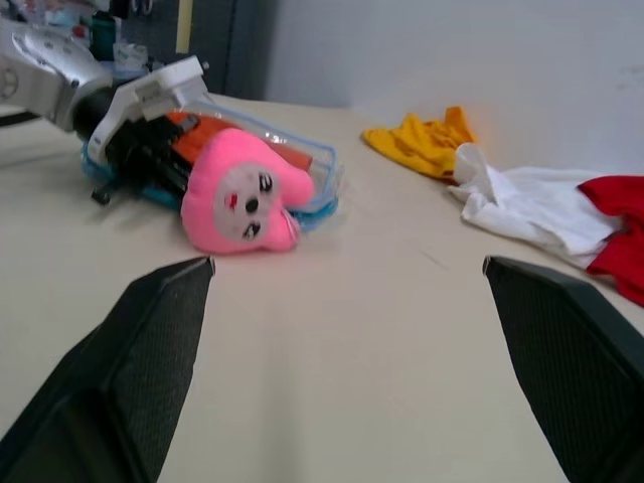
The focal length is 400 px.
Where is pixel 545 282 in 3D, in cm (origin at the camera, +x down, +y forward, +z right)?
(0.8, 7.6, 4.4)

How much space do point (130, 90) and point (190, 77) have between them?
0.137ft

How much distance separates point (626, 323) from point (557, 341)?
0.036 ft

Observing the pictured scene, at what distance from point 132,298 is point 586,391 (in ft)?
0.258

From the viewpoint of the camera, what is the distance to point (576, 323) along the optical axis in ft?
0.220

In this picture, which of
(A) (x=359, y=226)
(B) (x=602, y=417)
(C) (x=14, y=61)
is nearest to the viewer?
(B) (x=602, y=417)

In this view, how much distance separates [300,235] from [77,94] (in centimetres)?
20.9

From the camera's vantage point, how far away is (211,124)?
1.219ft

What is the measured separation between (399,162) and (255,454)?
1.913 feet

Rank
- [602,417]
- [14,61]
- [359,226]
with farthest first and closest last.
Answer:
1. [359,226]
2. [14,61]
3. [602,417]

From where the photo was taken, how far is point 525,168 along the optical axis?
0.650m

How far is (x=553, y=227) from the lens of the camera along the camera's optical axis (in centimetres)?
48.3

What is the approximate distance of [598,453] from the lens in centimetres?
6.1

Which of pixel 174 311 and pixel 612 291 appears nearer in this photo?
pixel 174 311

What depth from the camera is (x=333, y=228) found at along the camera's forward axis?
1.317 ft

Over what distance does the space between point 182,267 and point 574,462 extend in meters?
0.082

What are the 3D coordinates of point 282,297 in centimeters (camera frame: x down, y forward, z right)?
(4.1, 28.3, -2.6)

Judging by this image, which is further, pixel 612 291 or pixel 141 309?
pixel 612 291

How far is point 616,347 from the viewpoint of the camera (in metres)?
0.060

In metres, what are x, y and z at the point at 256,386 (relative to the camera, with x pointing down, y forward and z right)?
(0.078, 0.210, -0.033)

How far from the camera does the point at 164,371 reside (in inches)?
2.76

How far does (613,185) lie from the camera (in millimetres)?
514

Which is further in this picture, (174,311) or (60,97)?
(60,97)
